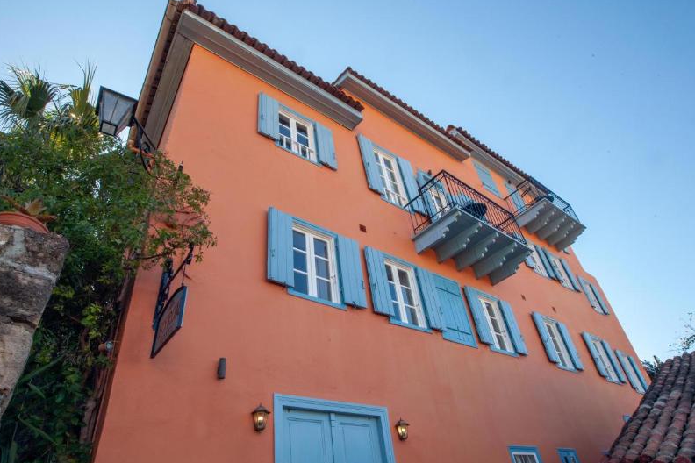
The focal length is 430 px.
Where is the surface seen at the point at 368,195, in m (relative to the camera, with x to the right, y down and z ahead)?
(0.40, -0.66, 8.20)

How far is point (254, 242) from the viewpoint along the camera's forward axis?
572cm

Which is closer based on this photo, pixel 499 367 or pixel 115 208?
pixel 115 208

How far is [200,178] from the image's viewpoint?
5.86 m

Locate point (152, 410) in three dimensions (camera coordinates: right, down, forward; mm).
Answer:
(-1760, 1617, 3774)

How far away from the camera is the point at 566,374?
9214 millimetres

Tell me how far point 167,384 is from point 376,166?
637 centimetres

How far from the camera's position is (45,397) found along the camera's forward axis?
3.35 m

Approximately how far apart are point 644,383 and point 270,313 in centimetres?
1307

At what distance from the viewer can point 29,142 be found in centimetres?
445

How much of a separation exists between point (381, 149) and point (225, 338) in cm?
644

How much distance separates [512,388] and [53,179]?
24.4ft

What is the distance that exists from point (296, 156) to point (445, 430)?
4.92 m

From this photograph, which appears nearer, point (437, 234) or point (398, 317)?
point (398, 317)

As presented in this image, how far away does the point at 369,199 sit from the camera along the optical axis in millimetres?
8138

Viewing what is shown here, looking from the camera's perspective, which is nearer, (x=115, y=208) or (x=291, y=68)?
(x=115, y=208)

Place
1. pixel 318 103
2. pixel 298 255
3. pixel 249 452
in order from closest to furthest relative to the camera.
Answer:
pixel 249 452 → pixel 298 255 → pixel 318 103

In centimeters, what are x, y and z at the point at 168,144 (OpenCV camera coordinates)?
(-246, -119, 592)

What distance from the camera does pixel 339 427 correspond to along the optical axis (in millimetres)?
4837

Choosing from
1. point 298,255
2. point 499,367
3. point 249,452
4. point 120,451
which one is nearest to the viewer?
point 120,451

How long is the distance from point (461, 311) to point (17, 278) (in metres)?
6.68

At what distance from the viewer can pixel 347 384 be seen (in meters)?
5.23

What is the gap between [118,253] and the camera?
4.05 meters
